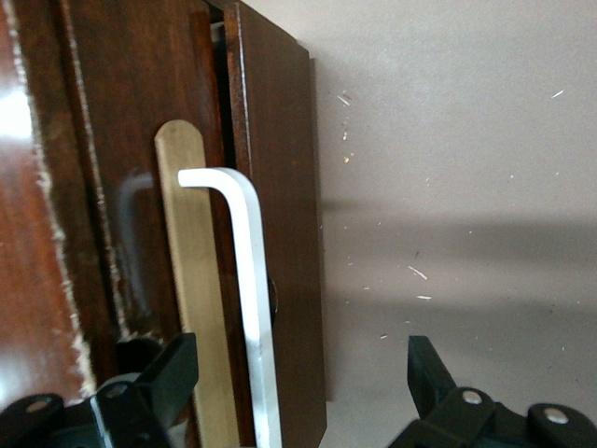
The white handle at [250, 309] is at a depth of 15.9 centimeters.
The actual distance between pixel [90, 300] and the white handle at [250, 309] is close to 6.3 centimeters.
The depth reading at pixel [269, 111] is 21.3 centimeters.
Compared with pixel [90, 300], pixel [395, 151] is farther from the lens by 14.7 centimeters.
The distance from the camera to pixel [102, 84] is 12.3 centimeters.
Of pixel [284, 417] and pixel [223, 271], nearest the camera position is pixel [223, 271].
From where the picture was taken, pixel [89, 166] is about 11.9 centimeters away.
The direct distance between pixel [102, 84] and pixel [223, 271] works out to 9.9 centimeters.
